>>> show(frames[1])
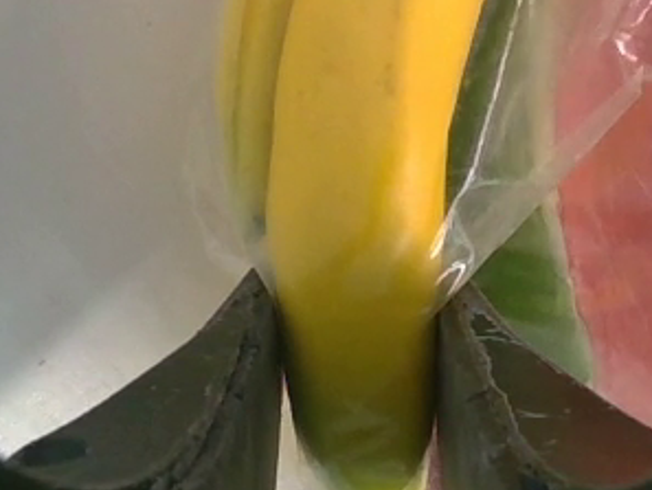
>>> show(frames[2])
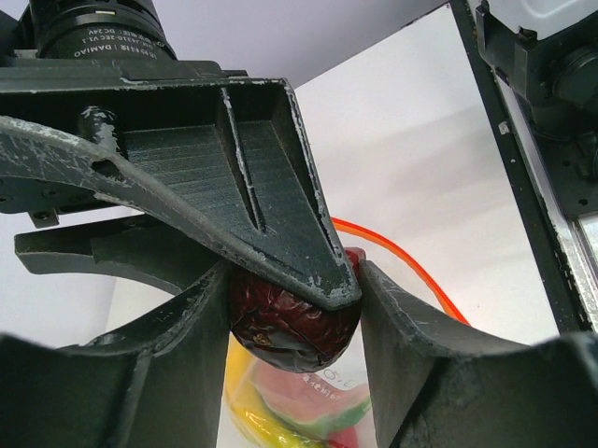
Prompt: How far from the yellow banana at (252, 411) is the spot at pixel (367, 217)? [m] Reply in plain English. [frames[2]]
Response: The distance is about 0.242 m.

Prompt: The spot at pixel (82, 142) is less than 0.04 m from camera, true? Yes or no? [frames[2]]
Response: No

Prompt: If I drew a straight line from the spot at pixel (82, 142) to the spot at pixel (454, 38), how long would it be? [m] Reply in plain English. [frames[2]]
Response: They're about 0.493 m apart.

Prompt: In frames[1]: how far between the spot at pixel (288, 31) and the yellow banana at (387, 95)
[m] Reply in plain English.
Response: It comes to 0.018 m.

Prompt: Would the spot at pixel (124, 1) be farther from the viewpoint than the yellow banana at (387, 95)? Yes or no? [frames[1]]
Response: Yes

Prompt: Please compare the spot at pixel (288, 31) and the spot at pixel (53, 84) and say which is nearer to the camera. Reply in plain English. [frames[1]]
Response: Pretty sure it's the spot at pixel (288, 31).

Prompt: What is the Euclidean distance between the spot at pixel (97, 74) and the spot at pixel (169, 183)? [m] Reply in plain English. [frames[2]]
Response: Roughly 0.039 m in a straight line.

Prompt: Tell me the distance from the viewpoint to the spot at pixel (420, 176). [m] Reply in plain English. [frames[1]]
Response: The spot at pixel (420, 176) sits about 0.115 m away.

